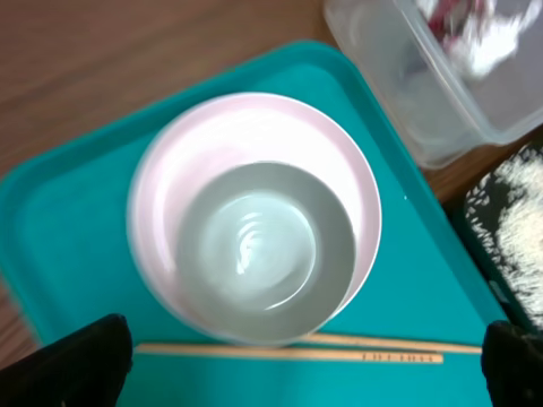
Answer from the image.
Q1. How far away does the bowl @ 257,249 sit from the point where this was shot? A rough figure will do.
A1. Depth: 29 cm.

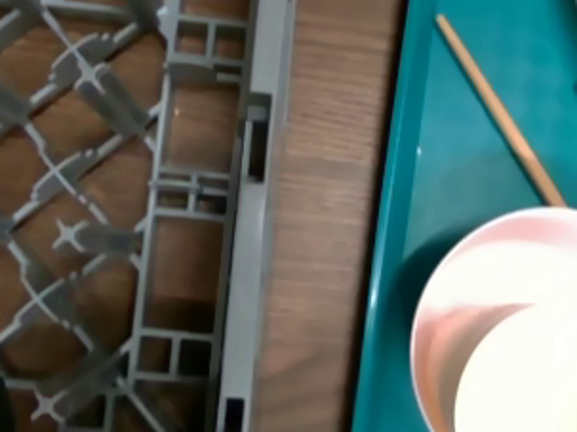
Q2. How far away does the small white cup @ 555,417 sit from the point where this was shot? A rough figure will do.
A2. Depth: 21 cm.

